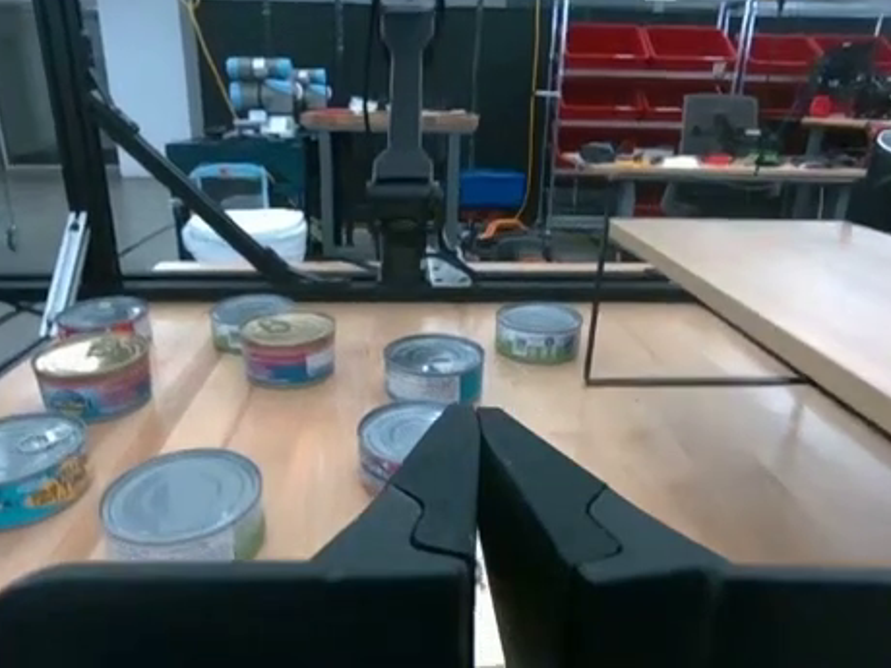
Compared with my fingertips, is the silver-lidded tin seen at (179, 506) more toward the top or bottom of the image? bottom
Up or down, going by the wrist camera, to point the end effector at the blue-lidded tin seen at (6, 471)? down
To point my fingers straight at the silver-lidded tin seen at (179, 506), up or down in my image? down
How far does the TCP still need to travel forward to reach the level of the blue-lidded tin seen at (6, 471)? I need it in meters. 0.214 m
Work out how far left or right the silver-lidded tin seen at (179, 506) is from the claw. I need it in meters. left by 0.143 m
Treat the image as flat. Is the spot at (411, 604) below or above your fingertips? below
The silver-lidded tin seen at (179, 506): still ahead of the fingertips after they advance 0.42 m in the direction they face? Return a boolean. false
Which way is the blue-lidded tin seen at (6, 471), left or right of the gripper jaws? left
